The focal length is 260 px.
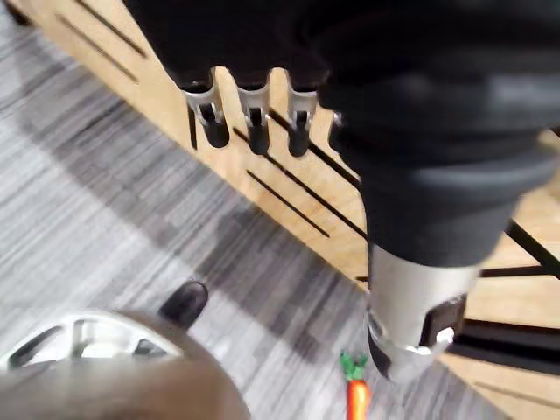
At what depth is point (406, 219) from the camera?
0.070m

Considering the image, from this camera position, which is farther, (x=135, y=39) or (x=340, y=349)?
(x=340, y=349)

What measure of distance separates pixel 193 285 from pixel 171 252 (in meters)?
0.099

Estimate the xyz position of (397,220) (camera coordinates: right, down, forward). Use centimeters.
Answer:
(3.0, 0.1, 7.2)

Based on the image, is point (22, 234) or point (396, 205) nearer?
point (396, 205)

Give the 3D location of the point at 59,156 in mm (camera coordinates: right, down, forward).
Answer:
(-551, -150, 641)

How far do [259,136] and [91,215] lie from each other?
2.065ft

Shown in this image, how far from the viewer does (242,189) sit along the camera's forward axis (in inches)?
25.05

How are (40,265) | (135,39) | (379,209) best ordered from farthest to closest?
(40,265) > (135,39) > (379,209)

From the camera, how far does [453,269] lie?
74mm

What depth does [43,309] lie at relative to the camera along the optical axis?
555mm

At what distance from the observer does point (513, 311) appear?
37.5 centimetres

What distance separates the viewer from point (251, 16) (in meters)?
0.066

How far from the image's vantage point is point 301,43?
0.069 meters

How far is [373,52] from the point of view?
5.3 centimetres

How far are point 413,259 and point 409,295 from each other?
0.016 metres

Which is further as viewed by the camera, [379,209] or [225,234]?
[225,234]

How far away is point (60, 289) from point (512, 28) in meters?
0.769

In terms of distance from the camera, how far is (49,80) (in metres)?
0.682

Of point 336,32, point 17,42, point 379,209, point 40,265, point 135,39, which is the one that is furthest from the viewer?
point 17,42

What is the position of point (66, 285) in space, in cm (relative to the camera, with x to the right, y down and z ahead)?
(-47.9, 14.7, 57.6)

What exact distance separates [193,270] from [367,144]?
25.43 inches

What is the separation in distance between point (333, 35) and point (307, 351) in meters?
0.725
